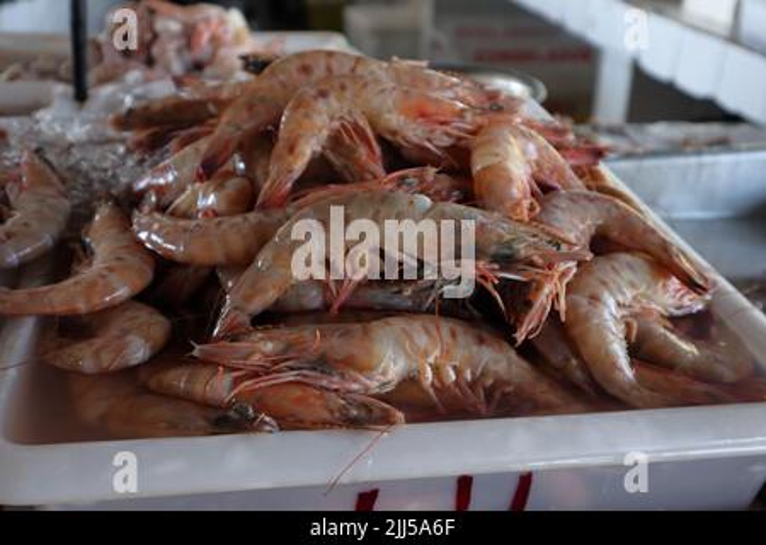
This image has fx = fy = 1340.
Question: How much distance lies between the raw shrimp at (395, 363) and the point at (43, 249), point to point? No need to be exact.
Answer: About 20 centimeters.

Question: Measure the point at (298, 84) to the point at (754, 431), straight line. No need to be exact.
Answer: About 28 centimeters.

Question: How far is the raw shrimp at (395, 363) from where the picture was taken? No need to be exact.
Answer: About 55 centimeters.

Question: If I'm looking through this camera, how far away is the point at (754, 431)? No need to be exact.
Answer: About 53 centimeters.

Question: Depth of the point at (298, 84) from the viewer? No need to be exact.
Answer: About 66 centimeters.

